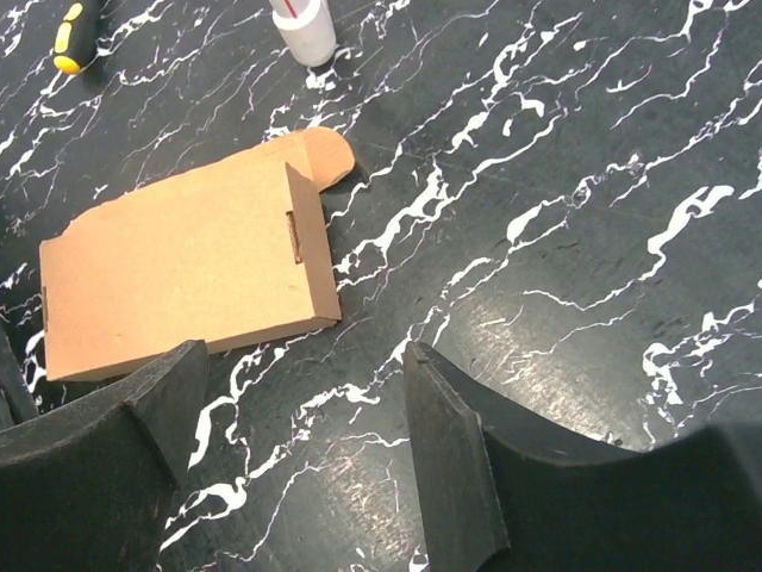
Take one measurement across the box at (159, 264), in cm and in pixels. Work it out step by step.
True size ≈ 18.6 cm
Edge pixels: (42, 292), (324, 226)
Size in pixels = √((324 - 42)² + (292 - 226)²) = 290 px
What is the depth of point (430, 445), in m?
0.089
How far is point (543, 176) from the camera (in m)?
0.305
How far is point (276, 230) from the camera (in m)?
0.287
